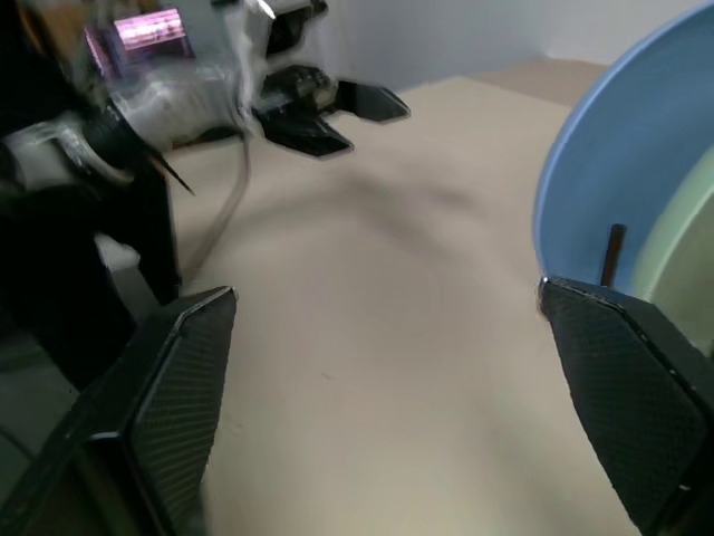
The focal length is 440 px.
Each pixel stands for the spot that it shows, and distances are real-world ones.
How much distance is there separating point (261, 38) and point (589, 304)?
0.311 m

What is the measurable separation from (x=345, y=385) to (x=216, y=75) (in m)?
0.282

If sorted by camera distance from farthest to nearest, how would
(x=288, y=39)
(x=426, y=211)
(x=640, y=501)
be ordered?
(x=426, y=211)
(x=288, y=39)
(x=640, y=501)

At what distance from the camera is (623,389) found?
0.239ft

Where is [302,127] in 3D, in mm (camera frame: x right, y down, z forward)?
(-39, -112, 351)

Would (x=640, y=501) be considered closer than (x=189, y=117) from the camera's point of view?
Yes

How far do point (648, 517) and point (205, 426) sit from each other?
0.241ft

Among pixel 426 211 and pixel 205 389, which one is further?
pixel 426 211

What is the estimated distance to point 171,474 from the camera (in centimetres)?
6.5

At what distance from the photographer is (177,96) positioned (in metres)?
0.377

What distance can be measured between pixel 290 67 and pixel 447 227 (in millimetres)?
205

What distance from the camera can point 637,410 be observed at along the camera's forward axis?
6.9 centimetres

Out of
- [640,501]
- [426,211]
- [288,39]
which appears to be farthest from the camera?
[426,211]

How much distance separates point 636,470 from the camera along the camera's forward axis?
0.229 ft

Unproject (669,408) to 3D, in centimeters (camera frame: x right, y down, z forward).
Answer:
(4.6, 2.0, 6.2)

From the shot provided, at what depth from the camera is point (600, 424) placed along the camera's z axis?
0.260 feet

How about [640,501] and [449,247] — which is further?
[449,247]

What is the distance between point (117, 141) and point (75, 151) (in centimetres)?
3.9

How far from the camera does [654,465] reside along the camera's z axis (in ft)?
0.216

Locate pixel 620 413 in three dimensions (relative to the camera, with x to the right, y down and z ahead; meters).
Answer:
(0.045, 0.025, 0.073)

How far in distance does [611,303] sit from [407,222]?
37.8 centimetres

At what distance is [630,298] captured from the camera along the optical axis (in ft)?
0.256

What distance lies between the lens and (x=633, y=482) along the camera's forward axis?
0.231ft
